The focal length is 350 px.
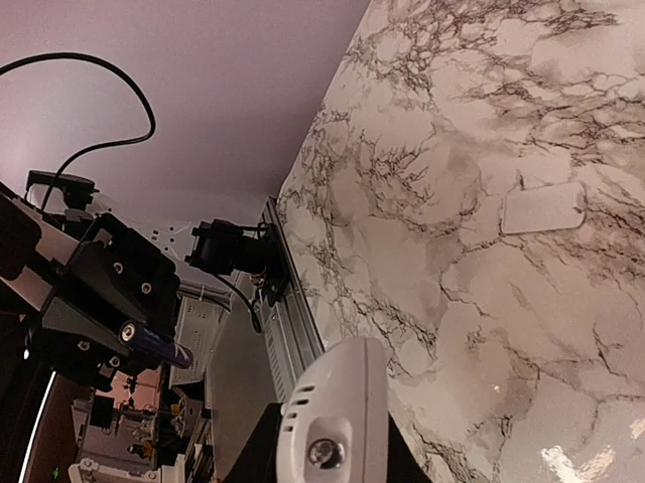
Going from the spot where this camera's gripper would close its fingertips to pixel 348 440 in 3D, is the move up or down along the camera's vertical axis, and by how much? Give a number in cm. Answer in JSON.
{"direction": "up", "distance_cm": 1.9}

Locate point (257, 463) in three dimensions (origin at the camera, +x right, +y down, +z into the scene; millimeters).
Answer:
(-12, 47, 62)

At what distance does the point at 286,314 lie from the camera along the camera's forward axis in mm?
505

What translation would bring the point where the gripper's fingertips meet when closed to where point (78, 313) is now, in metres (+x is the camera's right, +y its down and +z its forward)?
(-0.115, -0.016, 0.042)

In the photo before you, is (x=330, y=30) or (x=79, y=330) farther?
(x=330, y=30)

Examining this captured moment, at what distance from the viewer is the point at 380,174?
37.3 cm

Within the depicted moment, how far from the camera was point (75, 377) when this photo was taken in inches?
6.42

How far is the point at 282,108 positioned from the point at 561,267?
647 millimetres

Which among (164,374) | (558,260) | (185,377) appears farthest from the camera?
(164,374)

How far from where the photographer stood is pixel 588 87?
0.16 m

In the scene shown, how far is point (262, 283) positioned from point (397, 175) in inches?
12.21

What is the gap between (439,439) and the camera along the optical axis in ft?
0.65

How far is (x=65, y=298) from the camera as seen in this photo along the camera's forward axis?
154 millimetres

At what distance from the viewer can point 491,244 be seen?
21.3 cm

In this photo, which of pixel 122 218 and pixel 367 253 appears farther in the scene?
pixel 122 218

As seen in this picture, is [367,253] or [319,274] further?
[319,274]

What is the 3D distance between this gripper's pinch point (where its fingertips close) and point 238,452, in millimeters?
563

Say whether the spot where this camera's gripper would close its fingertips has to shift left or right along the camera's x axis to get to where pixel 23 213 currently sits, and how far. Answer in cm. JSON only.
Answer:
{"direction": "left", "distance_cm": 15.3}

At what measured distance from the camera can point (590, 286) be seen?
14.0 centimetres

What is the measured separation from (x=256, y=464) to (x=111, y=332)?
0.10 meters

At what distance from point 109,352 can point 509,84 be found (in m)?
0.33

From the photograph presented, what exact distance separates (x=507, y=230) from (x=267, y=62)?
0.61m

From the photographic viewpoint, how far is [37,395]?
10.822ft

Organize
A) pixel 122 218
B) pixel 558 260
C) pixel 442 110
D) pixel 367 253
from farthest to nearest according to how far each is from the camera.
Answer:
pixel 122 218, pixel 367 253, pixel 442 110, pixel 558 260

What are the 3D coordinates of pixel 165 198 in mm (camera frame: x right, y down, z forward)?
(-337, -91, 735)

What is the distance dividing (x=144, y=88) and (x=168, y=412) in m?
3.12

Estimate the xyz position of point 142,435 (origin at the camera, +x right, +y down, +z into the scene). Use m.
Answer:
(-1.548, 1.766, 2.517)
